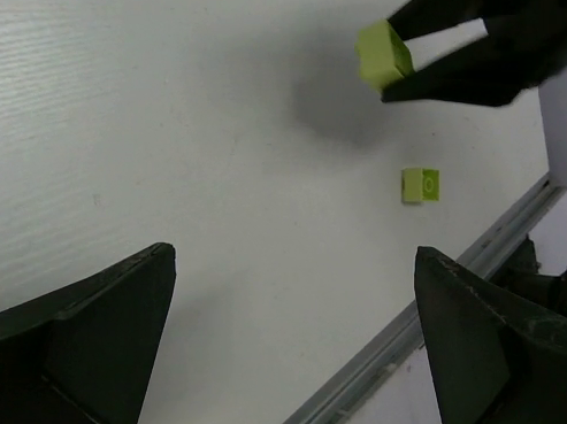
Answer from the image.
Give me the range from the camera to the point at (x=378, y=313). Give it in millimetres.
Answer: About 409mm from the camera.
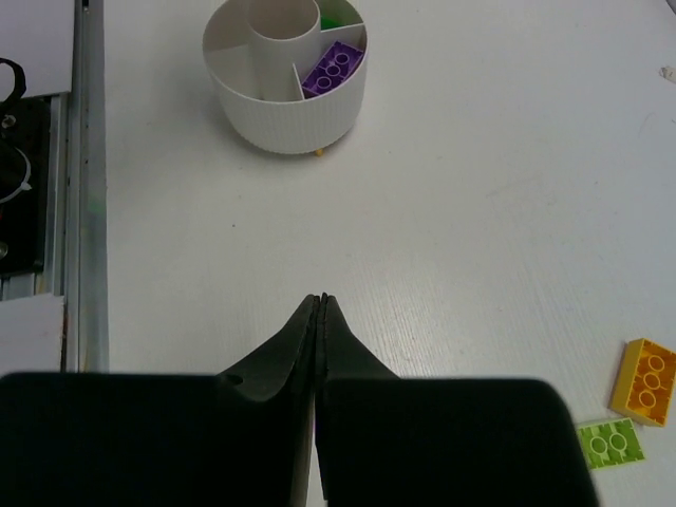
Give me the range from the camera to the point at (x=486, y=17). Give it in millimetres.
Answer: About 508mm from the camera.
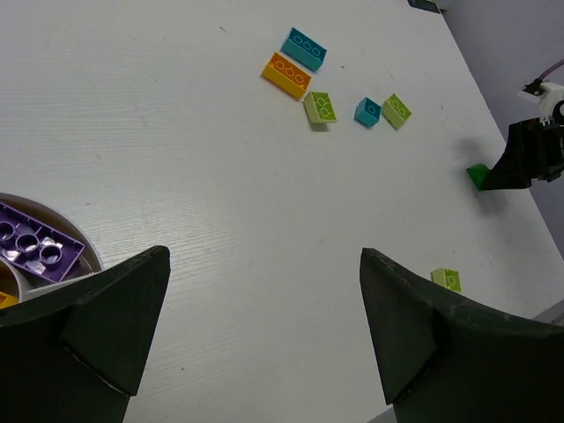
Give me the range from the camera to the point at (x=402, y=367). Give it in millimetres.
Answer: About 98mm from the camera.
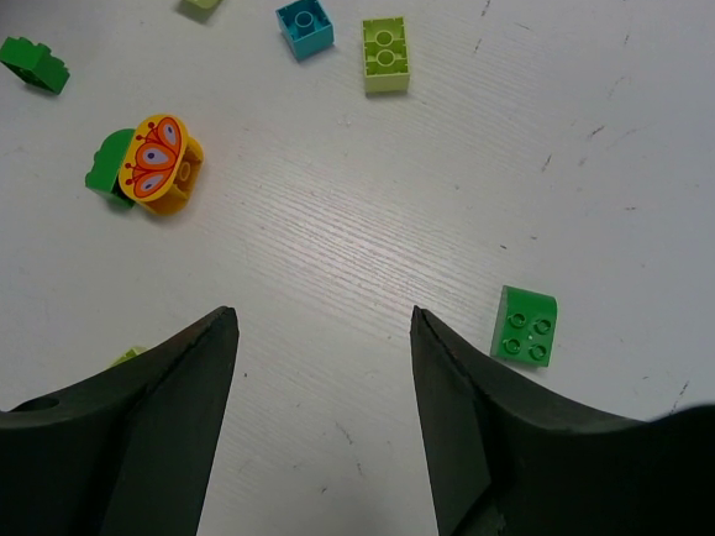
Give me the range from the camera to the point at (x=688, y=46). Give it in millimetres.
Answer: About 357mm from the camera.
